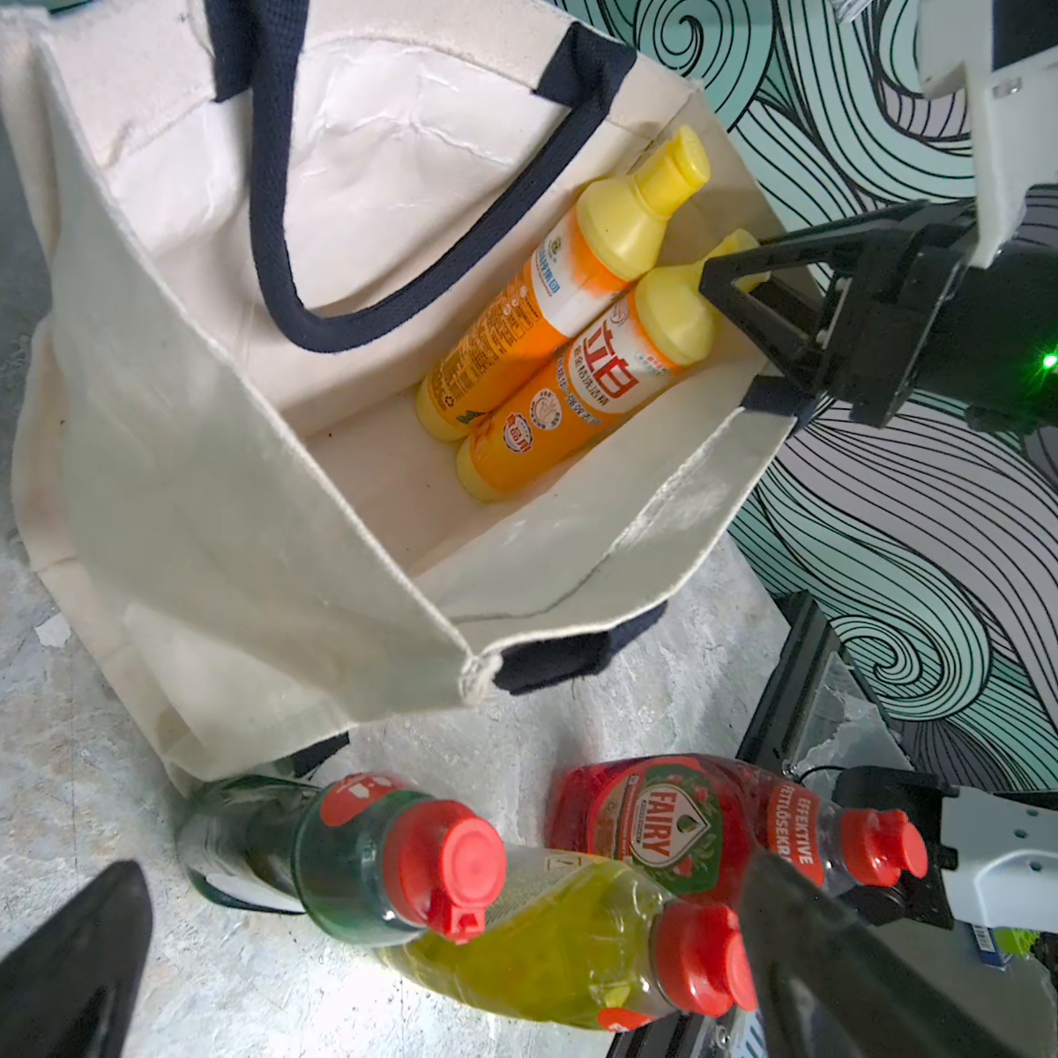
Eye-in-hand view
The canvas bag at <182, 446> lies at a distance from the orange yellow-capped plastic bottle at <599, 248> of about 26.8 centimeters.
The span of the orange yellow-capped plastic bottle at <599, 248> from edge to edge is 5.2 centimeters.
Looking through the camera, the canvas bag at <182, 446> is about 14.2 centimeters away.
